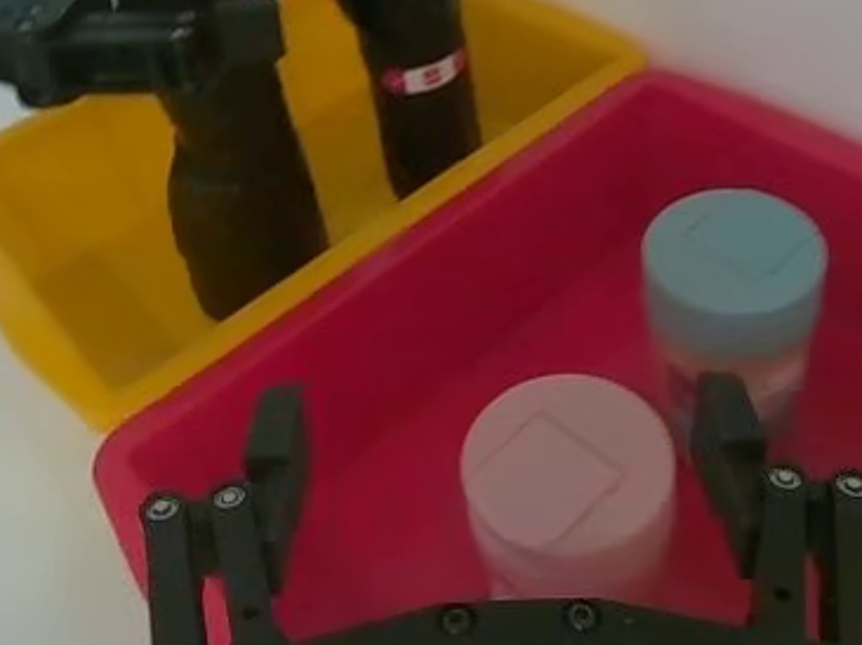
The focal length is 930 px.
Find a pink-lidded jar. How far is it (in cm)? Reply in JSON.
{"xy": [566, 471], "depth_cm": 21.1}
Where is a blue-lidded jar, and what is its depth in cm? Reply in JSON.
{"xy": [735, 276], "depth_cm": 24.9}
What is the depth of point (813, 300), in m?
0.245
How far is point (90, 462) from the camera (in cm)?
33.6
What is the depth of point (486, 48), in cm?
42.7
